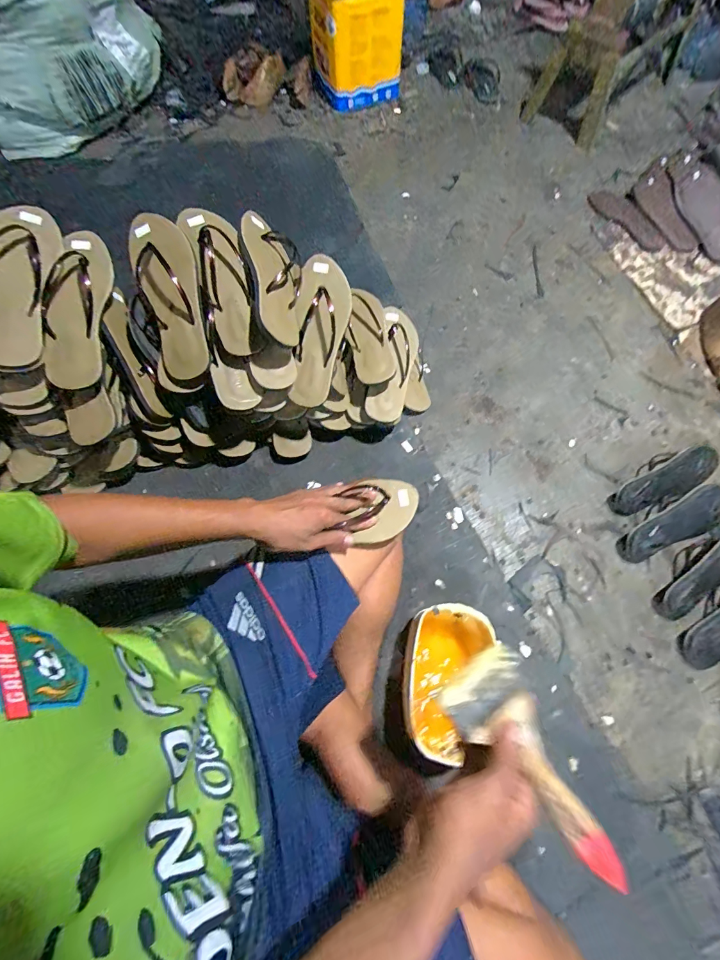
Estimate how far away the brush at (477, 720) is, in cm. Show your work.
Opposite edges: (497, 642), (624, 894)
Physical size across the view ≈ 23.0 cm
Size in the image = √((624 - 497)² + (894 - 642)²) = 282 px
Focal length ≈ 390 px
Depth = focal length × physical size / size in the image = 390 × 23.0 / 282 = 31.8 cm
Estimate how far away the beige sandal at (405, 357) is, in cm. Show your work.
Opposite edges: (404, 314), (382, 425)
Physical size across the view ≈ 22.1 cm
Size in the image = √((404 - 382)² + (425 - 314)²) = 113 px
Depth = focal length × physical size / size in the image = 390 × 22.1 / 113 = 76.3 cm
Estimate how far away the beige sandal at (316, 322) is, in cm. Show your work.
Opposite edges: (329, 257), (308, 410)
Physical size across the view ≈ 26.1 cm
Size in the image = √((329 - 308)² + (410 - 257)²) = 154 px
Depth = focal length × physical size / size in the image = 390 × 26.1 / 154 = 66.1 cm
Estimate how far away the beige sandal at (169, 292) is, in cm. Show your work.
Opposite edges: (149, 213), (191, 390)
Physical size across the view ≈ 27.5 cm
Size in the image = √((191 - 149)² + (390 - 213)²) = 182 px
Depth = focal length × physical size / size in the image = 390 × 27.5 / 182 = 58.9 cm
